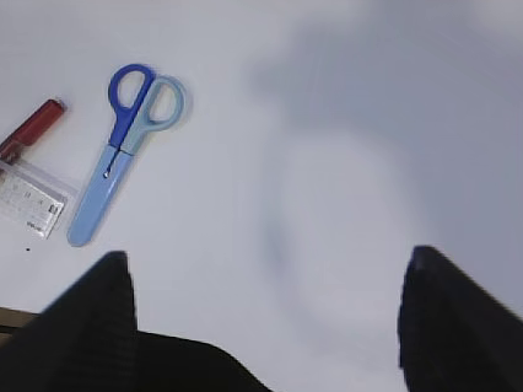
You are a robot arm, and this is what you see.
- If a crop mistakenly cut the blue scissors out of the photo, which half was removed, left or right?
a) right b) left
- b)
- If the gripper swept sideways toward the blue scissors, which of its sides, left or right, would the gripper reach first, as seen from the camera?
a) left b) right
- b)
